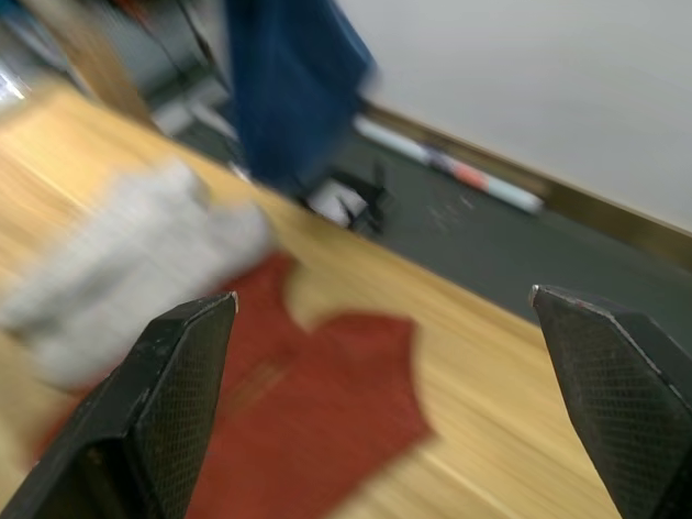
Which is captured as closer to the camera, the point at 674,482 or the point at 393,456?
the point at 674,482

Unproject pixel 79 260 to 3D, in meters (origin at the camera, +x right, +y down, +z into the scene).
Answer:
(-0.215, 0.000, 0.344)

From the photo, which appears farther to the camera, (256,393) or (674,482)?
(256,393)

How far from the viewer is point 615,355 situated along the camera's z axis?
72mm

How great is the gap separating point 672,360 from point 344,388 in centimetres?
22.6

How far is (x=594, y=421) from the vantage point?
79 millimetres

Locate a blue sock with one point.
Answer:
(288, 77)

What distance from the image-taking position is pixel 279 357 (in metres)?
0.289

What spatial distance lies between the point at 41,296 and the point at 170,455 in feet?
1.081

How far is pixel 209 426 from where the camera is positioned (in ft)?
0.281

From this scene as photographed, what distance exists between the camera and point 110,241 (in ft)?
1.166

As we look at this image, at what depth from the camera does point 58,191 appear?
429 millimetres

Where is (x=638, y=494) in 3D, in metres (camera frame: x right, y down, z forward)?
(0.047, 0.037, 0.067)

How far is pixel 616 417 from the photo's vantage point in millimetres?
72

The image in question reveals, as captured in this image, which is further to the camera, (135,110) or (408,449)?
(135,110)

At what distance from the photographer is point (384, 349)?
28.6cm

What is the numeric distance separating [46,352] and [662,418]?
359mm

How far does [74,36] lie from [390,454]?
0.505 m
